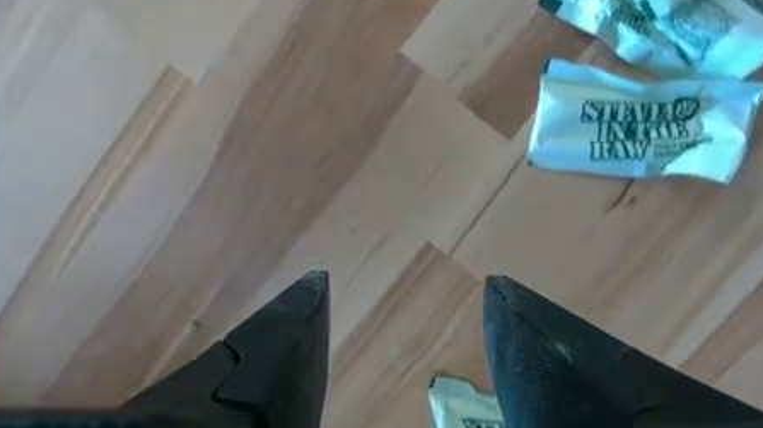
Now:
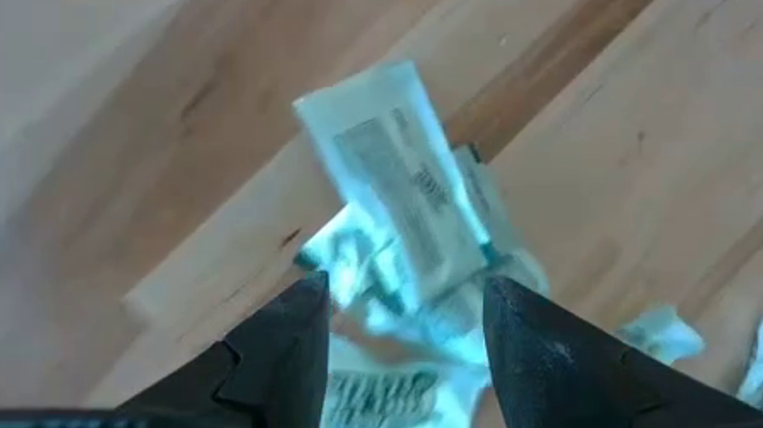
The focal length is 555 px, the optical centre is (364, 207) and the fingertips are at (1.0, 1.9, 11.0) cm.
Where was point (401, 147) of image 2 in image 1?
out of view
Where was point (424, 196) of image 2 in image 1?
out of view
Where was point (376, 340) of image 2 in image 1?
[630, 63]
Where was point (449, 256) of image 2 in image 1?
out of view
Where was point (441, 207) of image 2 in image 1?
out of view
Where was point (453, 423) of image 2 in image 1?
[726, 139]
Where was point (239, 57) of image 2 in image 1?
out of view
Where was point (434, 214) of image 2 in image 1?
out of view
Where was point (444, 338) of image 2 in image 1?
[704, 45]
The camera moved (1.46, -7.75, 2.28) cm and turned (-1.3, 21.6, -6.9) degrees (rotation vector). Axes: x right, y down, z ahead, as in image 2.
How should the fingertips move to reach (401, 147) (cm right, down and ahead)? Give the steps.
Match in image 1: out of view, so can't triangulate
Depth by eye ≈ 14.8 cm
Right of the camera = (x - centre x) * depth / focal length = (401 - 364) * 14.8 / 555 = 1.0 cm
Down from the camera = (y - centre y) * depth / focal length = (147 - 207) * 14.8 / 555 = -1.6 cm
Offset = (right, down, depth) - fingertips = (1.0, -1.6, 14.8) - (1.0, 1.9, 11.0) = (0.0, -3.5, 3.8) cm
Between the fingers? no
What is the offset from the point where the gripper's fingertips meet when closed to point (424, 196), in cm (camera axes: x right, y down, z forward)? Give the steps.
Match in image 1: out of view, so can't triangulate
Depth by eye ≈ 14.8 cm
Right of the camera = (x - centre x) * depth / focal length = (424 - 364) * 14.8 / 555 = 1.6 cm
Down from the camera = (y - centre y) * depth / focal length = (196 - 207) * 14.8 / 555 = -0.3 cm
Offset = (right, down, depth) - fingertips = (1.6, -0.3, 14.8) - (1.0, 1.9, 11.0) = (0.6, -2.2, 3.8) cm
Between the fingers? no
